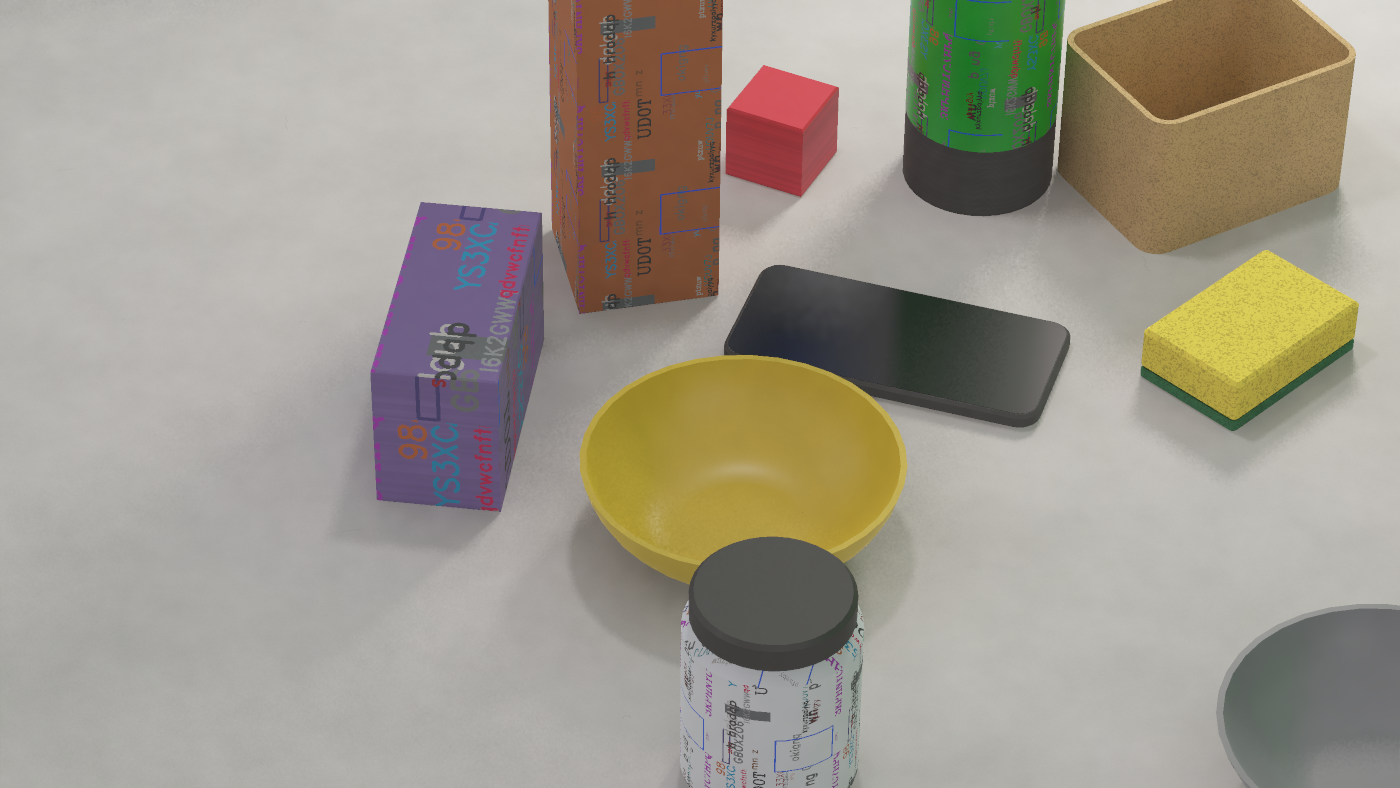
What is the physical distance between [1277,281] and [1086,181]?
0.13m

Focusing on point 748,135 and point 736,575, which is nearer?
point 736,575

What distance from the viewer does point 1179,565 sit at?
79.71 inches

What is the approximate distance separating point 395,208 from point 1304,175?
17.96 inches

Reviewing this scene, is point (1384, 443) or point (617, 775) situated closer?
point (617, 775)

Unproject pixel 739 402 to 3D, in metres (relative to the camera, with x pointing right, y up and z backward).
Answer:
(0.018, -0.004, -2.072)

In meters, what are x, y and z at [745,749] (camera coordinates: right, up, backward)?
(0.019, -0.149, -1.863)

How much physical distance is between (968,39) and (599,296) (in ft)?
0.72

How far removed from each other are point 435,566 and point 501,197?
27.7cm

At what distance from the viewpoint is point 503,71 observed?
7.589 ft

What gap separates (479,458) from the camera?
2.03 m

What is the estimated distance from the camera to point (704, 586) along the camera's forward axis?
6.087 ft

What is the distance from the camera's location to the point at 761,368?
81.37 inches

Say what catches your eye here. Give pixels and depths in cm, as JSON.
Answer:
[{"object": "sponge", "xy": [1249, 339], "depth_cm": 210.3}, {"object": "phone", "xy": [904, 344], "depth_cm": 213.1}]

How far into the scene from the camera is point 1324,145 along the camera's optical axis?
2215 mm

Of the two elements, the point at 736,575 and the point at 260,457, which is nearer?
the point at 736,575

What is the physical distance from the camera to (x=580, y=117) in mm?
2083

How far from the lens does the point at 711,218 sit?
7.018 feet
